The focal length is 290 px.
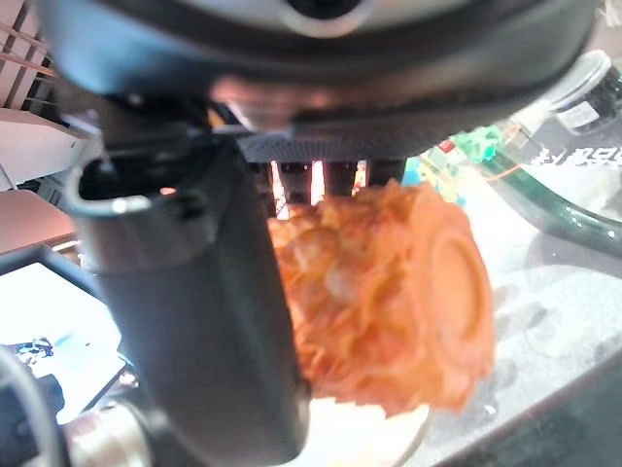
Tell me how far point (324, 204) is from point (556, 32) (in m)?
0.071

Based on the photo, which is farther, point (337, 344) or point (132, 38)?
point (337, 344)

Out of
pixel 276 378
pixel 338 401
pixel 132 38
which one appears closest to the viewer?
pixel 132 38

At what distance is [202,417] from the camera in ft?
0.213

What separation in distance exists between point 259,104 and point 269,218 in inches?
2.63

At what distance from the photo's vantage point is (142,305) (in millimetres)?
52

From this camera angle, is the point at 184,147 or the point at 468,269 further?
the point at 468,269

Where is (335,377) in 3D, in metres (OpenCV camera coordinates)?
(0.008, 0.039, 0.086)

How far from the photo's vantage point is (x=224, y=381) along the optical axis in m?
0.062

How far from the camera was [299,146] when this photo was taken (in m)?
0.072

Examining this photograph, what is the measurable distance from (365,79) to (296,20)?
1.3cm

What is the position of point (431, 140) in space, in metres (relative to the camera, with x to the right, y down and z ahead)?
(0.027, -0.023, 0.065)

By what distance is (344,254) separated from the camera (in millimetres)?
91

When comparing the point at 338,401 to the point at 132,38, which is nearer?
the point at 132,38

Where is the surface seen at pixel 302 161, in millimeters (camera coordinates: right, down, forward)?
(-2, -24, 87)

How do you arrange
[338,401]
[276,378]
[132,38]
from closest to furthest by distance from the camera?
[132,38] → [276,378] → [338,401]

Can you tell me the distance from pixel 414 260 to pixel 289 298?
0.041 metres

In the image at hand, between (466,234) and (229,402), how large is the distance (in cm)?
9.0

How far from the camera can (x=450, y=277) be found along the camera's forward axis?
0.094 m

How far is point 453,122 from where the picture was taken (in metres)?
0.054

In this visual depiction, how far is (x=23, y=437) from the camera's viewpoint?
0.642 ft

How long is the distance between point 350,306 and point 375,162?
50mm

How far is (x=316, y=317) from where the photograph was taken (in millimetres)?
90
